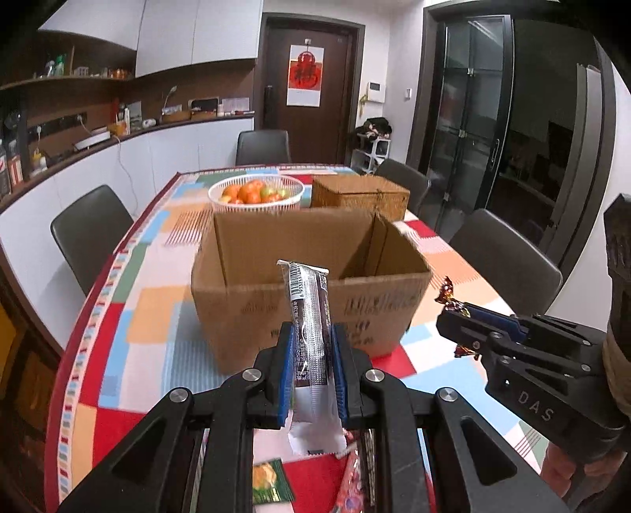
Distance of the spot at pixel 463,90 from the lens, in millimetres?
1098 millimetres

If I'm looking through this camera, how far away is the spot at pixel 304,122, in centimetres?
212.7 centimetres

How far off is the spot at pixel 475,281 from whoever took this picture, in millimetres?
467 millimetres

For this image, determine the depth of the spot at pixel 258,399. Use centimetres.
6.9 centimetres

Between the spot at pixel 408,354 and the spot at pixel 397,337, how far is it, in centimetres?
6.3 centimetres

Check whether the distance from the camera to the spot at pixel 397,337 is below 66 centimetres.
Yes

